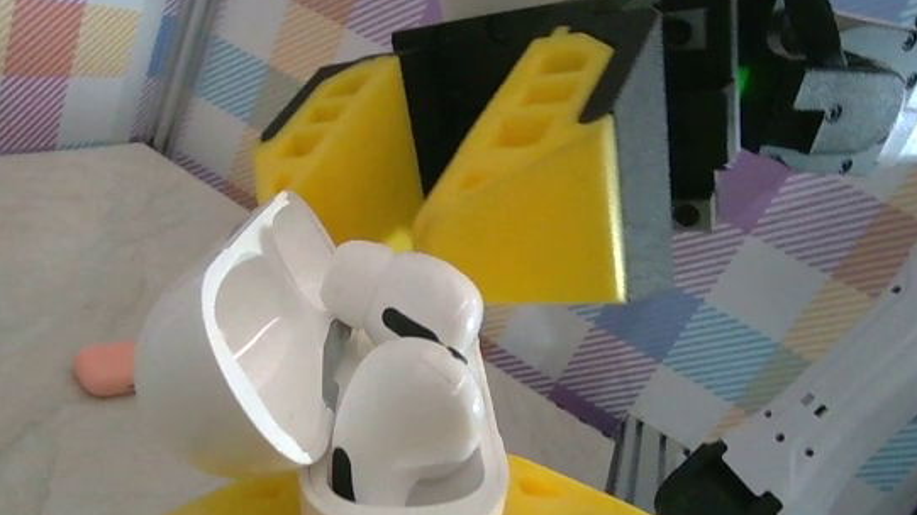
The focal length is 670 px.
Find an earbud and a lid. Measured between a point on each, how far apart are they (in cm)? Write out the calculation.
Earbud: at (411, 412), depth ≈ 6.3 cm
Lid: at (241, 424), depth ≈ 5.5 cm
Gap across the image ≈ 1.4 cm
Depth gap = 6.3 - 5.5 = 0.8 cm
Distance = sqrt(gap across the image^2 + depth gap^2) = sqrt(1.4^2 + 0.8^2) = 1.6 cm
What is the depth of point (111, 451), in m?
0.435
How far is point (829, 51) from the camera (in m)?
0.219
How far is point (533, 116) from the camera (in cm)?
11.7
